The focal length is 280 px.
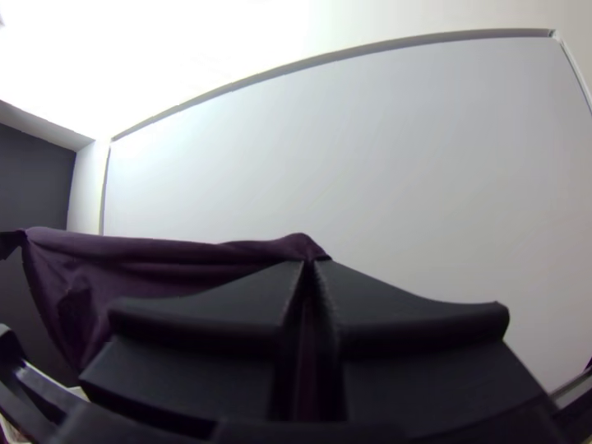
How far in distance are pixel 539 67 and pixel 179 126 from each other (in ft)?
3.710

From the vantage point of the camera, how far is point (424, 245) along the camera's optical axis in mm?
554

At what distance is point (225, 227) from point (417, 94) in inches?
23.76

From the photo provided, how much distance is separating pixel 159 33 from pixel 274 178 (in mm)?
908

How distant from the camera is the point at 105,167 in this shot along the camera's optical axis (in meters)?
1.093

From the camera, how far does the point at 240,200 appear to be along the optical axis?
751 mm

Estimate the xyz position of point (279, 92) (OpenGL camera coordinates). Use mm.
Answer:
(-51, 360, -732)

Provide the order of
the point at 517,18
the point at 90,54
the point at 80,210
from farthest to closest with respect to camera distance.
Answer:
the point at 80,210
the point at 90,54
the point at 517,18

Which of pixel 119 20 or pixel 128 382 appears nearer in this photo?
pixel 128 382

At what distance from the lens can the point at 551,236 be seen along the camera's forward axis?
430 mm

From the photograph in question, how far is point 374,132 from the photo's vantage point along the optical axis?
613 mm

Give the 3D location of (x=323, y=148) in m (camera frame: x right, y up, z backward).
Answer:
(0.066, 0.177, -0.662)

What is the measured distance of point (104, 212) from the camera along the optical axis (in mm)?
1064

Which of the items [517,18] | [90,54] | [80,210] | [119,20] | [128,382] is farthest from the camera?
[80,210]

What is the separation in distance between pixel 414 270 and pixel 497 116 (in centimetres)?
40.1

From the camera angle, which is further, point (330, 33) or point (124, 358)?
point (330, 33)

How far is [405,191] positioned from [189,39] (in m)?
1.016

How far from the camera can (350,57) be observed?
0.651m

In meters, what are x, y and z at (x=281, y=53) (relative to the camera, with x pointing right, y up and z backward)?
(-0.050, 0.505, -0.746)

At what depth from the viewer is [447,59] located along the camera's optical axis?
1.766 feet

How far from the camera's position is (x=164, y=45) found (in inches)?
37.28

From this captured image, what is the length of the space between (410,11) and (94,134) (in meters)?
1.572
